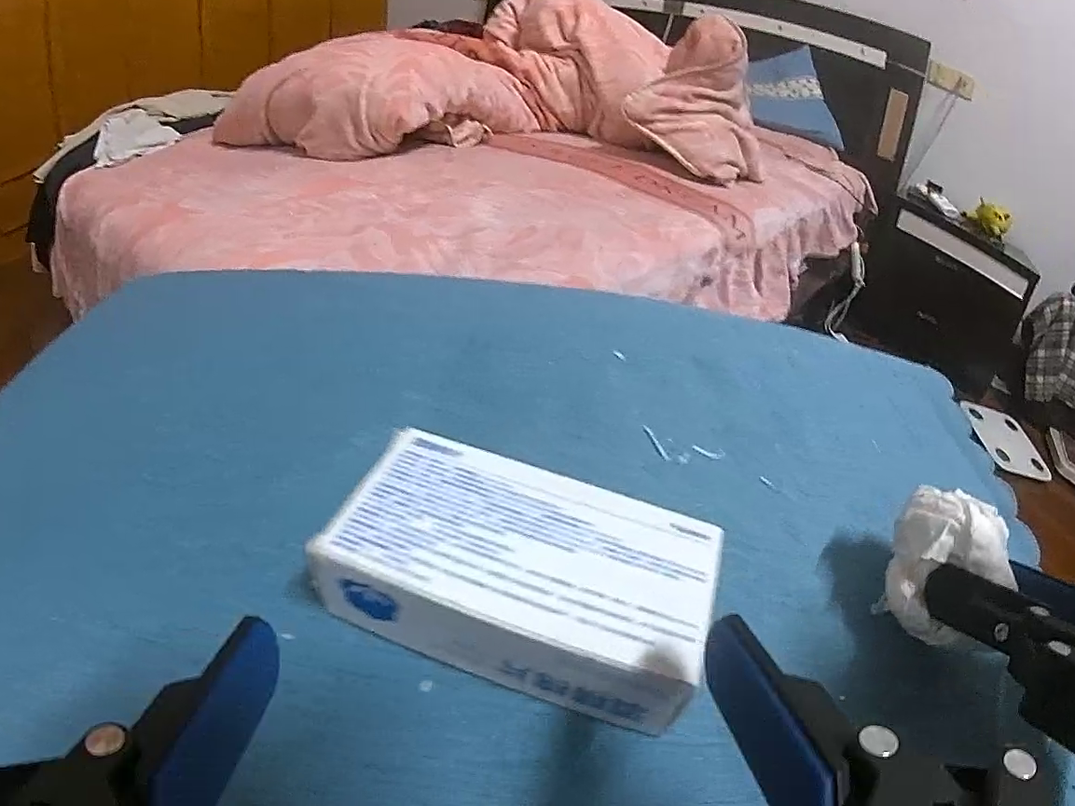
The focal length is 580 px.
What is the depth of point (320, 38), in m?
2.395
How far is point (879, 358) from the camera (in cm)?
31.9
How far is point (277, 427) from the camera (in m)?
0.232
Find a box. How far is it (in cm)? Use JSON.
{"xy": [519, 580], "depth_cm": 14.2}
